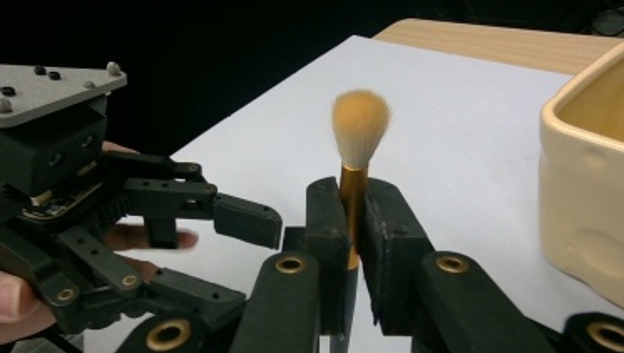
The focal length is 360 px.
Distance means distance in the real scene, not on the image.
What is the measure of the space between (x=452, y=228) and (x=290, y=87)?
1.157ft

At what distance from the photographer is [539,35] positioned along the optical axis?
434mm

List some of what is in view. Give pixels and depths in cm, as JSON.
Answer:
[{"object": "brush", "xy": [357, 153], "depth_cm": 8.7}]

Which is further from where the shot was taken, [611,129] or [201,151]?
[201,151]

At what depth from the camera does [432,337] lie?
0.069 metres

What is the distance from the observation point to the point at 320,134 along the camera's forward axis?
16.66 inches

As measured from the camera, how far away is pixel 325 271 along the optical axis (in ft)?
0.252

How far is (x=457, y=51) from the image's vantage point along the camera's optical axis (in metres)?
0.480

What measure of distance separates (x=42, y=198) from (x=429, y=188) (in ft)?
0.851

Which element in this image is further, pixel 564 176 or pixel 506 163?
pixel 506 163

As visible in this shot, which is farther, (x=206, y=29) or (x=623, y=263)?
(x=206, y=29)

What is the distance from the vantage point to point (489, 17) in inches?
57.86

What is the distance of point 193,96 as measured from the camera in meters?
1.078

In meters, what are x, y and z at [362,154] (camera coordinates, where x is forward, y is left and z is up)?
(0.088, -0.012, 0.005)

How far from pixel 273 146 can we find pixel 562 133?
1.088 feet

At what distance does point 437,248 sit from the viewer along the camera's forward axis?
25.7 cm

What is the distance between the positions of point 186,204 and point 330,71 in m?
0.381

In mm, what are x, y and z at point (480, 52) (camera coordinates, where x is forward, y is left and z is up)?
(455, -212, 156)
